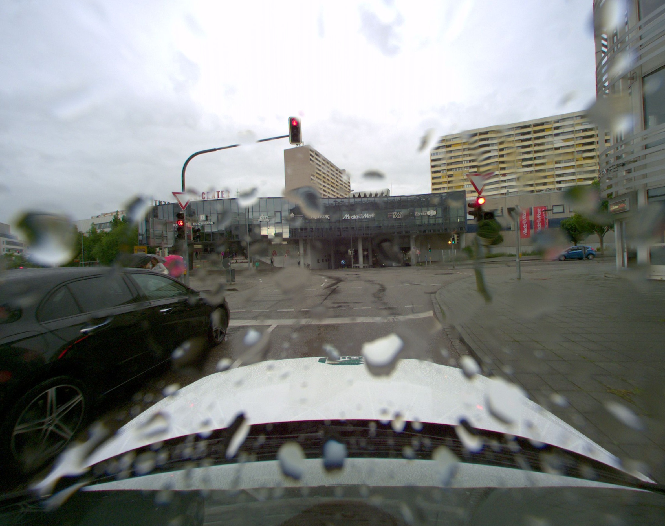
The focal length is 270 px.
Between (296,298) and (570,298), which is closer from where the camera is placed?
(570,298)

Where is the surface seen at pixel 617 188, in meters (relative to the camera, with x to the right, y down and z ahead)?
(10.82, -2.79, 10.09)

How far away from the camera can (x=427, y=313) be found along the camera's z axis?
247 inches

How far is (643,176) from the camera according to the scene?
31.3 feet

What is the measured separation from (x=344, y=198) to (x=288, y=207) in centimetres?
1013

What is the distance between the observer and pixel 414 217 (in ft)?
161

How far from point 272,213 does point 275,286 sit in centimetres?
3496

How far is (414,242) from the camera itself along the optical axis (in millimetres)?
56273

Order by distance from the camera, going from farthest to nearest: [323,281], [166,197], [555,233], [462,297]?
[555,233], [323,281], [166,197], [462,297]

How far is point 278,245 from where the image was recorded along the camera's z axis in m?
51.8

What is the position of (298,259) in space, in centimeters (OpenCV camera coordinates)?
(-647, -69, 5265)

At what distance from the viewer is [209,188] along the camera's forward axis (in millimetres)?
11374

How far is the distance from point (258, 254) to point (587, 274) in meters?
46.7

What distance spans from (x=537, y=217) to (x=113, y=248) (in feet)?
263

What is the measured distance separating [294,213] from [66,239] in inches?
2833

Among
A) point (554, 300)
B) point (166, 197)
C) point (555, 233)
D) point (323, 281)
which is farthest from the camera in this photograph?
point (555, 233)

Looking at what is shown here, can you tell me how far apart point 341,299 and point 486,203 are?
5365cm

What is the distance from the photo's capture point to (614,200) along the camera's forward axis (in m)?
11.1

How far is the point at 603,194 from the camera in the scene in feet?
37.8

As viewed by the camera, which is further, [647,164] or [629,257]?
[629,257]

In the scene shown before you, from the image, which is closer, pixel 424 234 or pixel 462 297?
pixel 462 297

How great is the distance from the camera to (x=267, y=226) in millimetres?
46550

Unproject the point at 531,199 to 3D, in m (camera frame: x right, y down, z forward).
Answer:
(36.45, -11.47, 49.10)
